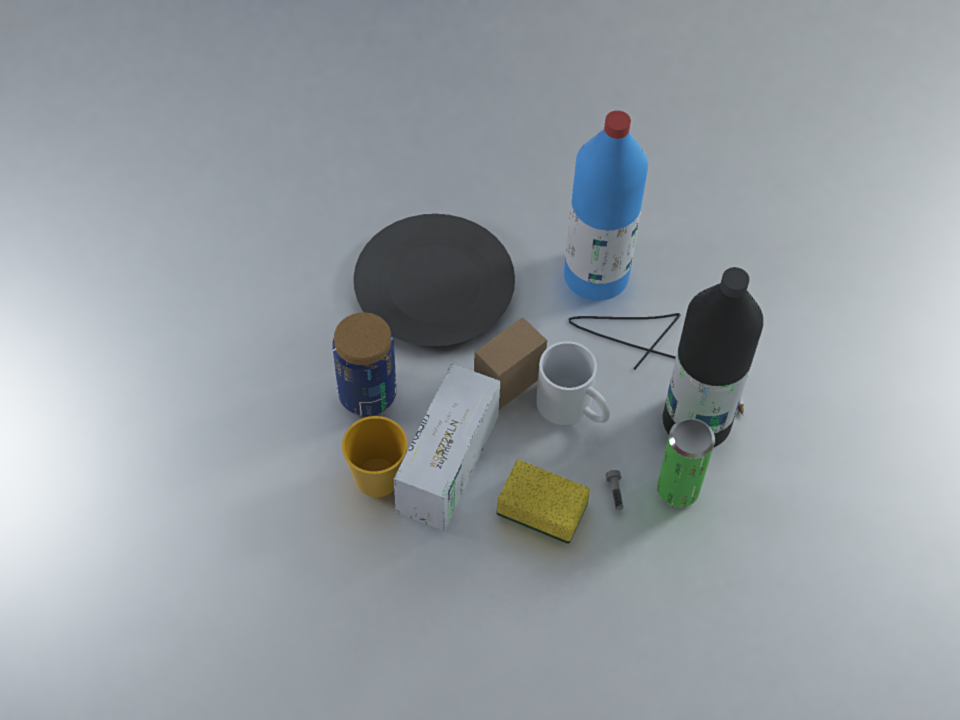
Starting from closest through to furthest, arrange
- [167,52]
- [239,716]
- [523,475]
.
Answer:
[239,716] < [523,475] < [167,52]

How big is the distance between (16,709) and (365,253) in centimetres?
72.6

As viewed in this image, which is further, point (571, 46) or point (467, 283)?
point (571, 46)

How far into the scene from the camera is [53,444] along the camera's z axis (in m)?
1.923

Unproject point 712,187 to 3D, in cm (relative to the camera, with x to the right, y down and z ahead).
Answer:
(32.4, -24.0, 215.6)

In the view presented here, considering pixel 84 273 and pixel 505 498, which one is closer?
pixel 505 498

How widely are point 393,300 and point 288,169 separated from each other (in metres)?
0.269

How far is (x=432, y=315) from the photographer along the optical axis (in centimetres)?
202.9

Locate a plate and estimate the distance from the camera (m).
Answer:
[435,279], 2.060 m

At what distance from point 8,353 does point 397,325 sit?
0.501 m

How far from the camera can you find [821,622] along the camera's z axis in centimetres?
181.5

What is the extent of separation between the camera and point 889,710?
1.759 metres

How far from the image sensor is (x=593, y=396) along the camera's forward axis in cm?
188.7

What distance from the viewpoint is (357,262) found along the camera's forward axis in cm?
205.6

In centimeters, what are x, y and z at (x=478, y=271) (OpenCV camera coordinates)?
(-0.2, -11.8, 206.8)

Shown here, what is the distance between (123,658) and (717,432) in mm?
756

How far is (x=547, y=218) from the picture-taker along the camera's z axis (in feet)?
6.962

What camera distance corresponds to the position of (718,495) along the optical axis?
1901mm
